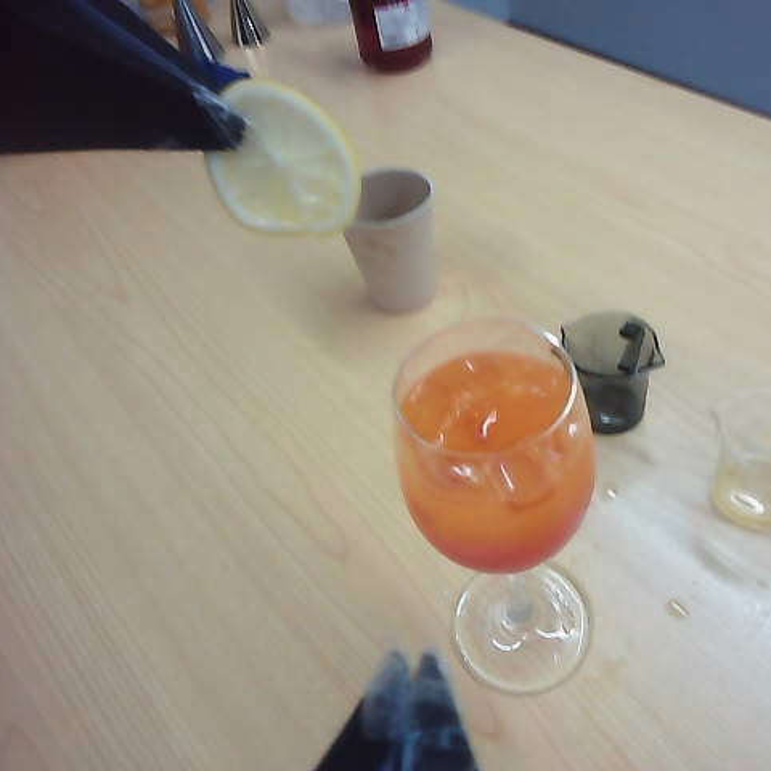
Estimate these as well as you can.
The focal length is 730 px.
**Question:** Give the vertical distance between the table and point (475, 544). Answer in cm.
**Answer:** ~15.6 cm

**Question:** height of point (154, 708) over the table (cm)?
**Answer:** ~0.0 cm

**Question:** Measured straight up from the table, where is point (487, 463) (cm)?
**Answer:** ~18.9 cm

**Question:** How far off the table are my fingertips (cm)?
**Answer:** ~29.1 cm

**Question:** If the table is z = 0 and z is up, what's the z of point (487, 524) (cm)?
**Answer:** ~16.8 cm

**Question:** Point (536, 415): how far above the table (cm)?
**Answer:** ~18.2 cm

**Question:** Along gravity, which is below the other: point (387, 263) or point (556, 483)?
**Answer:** point (387, 263)

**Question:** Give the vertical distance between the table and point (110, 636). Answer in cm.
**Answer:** ~0.0 cm

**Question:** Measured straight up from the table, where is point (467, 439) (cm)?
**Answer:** ~17.8 cm

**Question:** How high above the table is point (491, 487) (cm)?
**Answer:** ~18.1 cm

